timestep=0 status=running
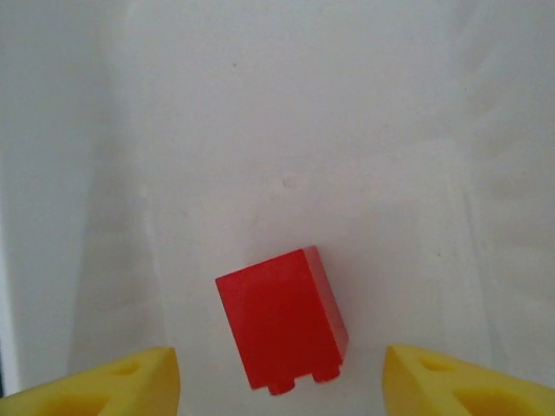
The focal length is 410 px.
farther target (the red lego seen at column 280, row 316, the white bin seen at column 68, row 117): white bin
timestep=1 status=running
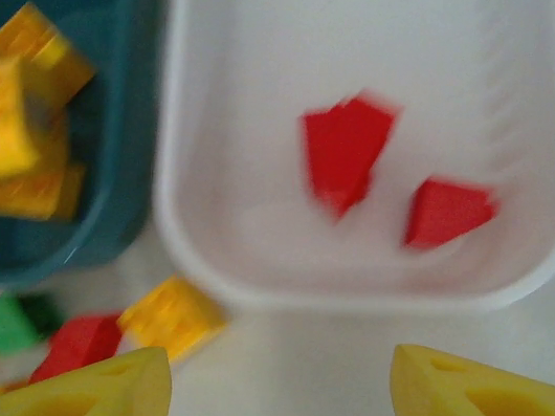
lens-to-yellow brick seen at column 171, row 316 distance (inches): 7.3
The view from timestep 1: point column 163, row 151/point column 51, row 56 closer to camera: point column 163, row 151
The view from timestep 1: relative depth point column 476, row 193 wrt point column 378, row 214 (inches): -1.4
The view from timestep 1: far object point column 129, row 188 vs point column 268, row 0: point column 268, row 0
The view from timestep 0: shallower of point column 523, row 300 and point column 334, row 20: point column 523, row 300
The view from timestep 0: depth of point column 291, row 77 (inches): 6.6
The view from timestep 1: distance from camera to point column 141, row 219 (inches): 9.2
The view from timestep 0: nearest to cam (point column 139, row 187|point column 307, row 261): point column 307, row 261
